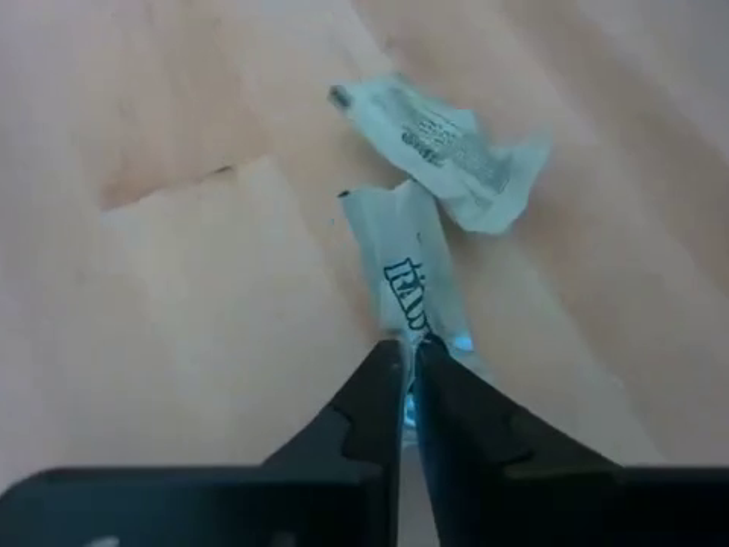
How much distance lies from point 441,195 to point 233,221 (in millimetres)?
51

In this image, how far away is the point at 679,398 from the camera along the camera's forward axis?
116 millimetres

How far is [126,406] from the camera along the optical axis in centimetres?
10.1

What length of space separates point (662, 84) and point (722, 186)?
39 millimetres

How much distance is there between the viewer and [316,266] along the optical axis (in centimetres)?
11.8

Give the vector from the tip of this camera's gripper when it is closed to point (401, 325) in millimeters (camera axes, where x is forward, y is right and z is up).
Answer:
(0, -1, 8)

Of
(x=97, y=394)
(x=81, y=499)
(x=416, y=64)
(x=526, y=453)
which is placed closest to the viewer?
(x=81, y=499)

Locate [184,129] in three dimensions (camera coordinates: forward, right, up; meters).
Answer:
(0.129, -0.047, 0.038)

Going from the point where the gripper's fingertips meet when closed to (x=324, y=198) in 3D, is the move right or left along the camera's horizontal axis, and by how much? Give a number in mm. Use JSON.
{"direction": "left", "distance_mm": 20}

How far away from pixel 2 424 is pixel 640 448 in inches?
5.34

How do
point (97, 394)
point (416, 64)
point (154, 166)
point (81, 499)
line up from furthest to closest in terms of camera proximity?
point (416, 64)
point (154, 166)
point (97, 394)
point (81, 499)

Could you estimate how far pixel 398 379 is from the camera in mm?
86

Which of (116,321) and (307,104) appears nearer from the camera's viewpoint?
(116,321)

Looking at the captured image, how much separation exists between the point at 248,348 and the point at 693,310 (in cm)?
11.2

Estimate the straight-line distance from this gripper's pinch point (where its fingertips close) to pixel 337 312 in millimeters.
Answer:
20

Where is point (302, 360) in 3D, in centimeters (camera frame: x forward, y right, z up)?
(10.9, -1.4, -1.9)

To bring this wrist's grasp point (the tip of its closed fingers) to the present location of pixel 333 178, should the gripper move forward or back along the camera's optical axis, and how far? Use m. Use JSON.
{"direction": "forward", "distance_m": 0.019}

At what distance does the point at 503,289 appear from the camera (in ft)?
0.399

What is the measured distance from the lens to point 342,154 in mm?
132

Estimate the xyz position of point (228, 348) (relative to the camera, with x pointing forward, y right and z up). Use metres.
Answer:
(0.108, -0.030, -0.017)

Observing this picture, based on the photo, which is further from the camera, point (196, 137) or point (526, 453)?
point (196, 137)

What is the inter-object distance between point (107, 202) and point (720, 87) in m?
0.188

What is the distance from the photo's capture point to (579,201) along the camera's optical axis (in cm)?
13.5

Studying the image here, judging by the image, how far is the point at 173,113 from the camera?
0.428 feet

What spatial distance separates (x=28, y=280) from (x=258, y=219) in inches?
2.08

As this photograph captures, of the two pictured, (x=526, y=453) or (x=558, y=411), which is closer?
(x=526, y=453)

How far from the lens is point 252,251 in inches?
4.63
